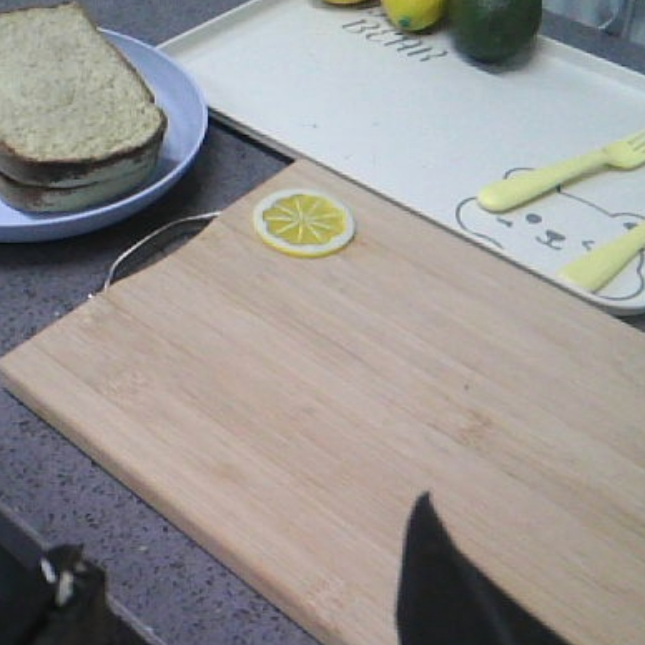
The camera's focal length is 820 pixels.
1. From the wrist camera, does the bread at (39, 103) show up left or right of the gripper?
Should be left.
2. Say whether I should move up or down, in my camera's view, to point at the bread at (39, 103).
Go up.
3. After a 0.6m push forward along its pointing axis, is the end effector still shy of the bread at (39, 103)?
no
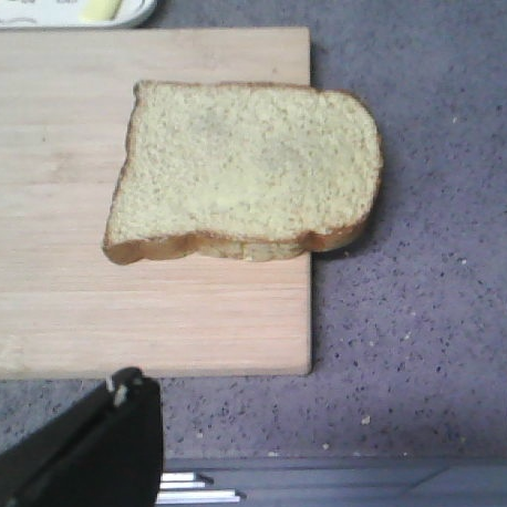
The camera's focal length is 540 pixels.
4. From the wrist camera, does the bread show up left or right of the gripper?
Should be left.
5. After a 0.3m push forward along its pointing axis, is the end effector still shy of the crust at (174, 246)?
no
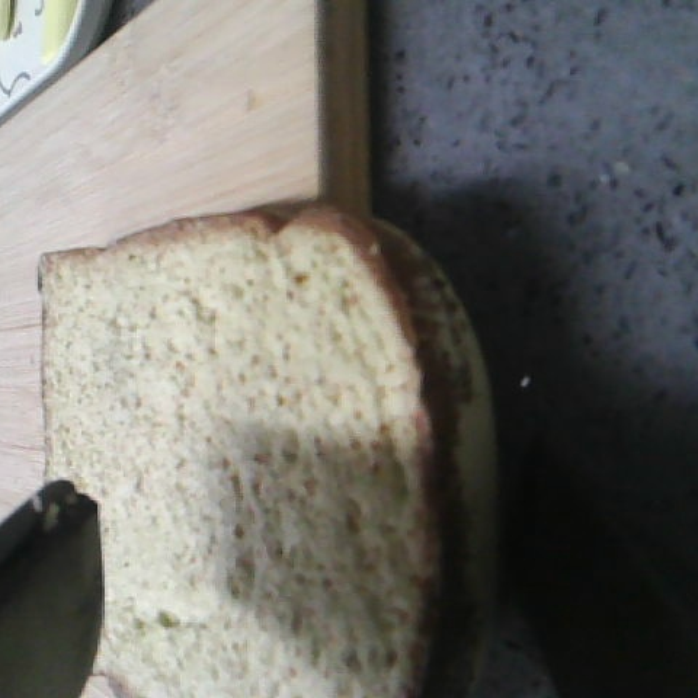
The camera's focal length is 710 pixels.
6. From the wrist camera, does the bread at (240, 403) show up left or right of the gripper?
Should be left.
7. After a 0.06m push forward along its pointing axis, is the end effector still shy of the bread at (240, 403)?
no
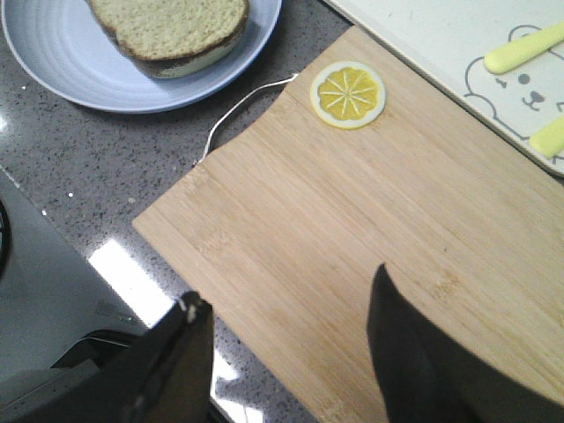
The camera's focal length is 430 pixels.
8. From the wrist camera, does the bread show up left or right of the gripper?
Should be left.
9. After a 0.2m push forward along its pointing axis, is the end effector still shy of the plate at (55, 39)?
yes
